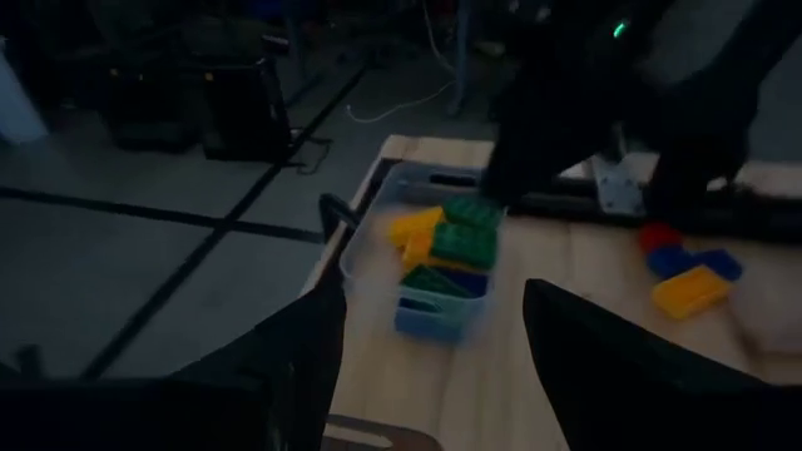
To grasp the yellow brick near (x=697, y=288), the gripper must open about 1.5 in.
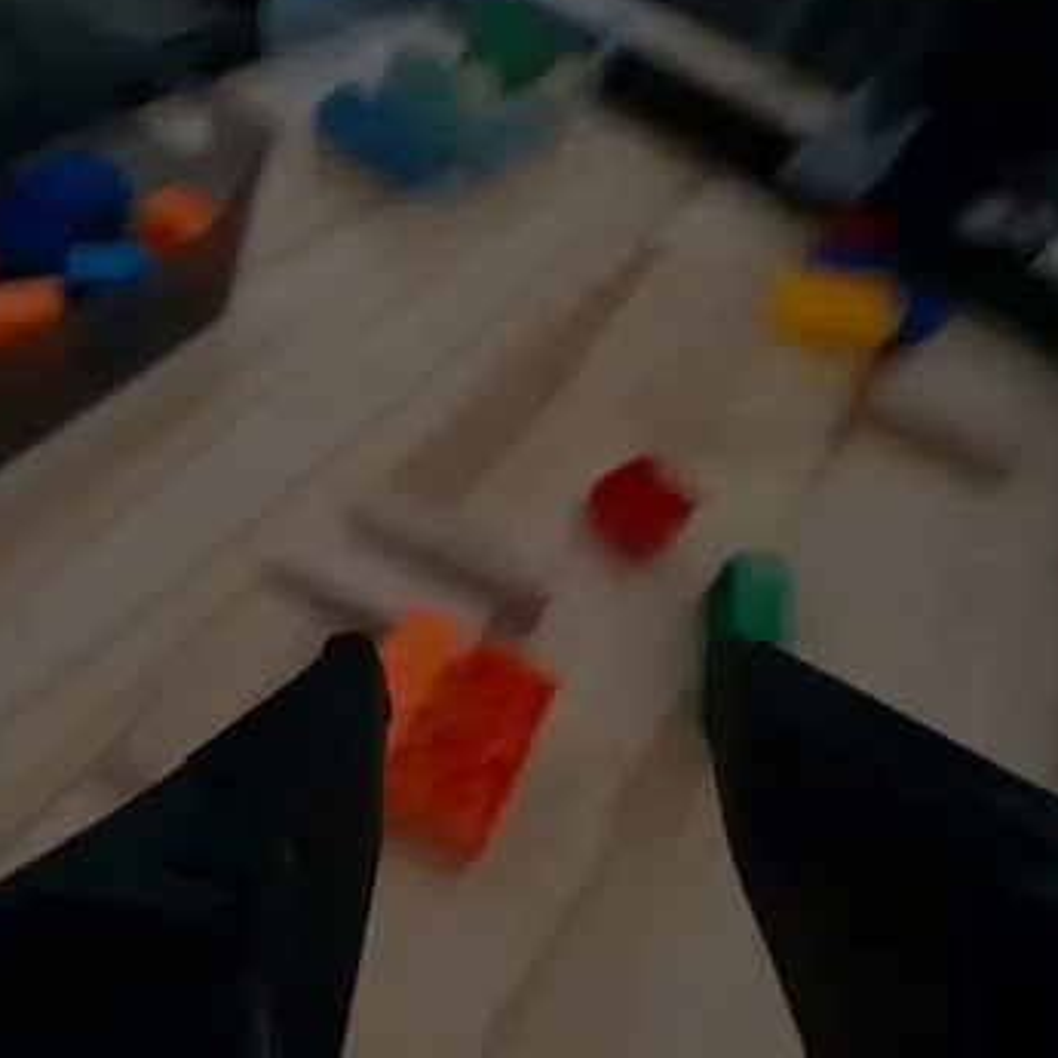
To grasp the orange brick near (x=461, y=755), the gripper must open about 1.4 in.
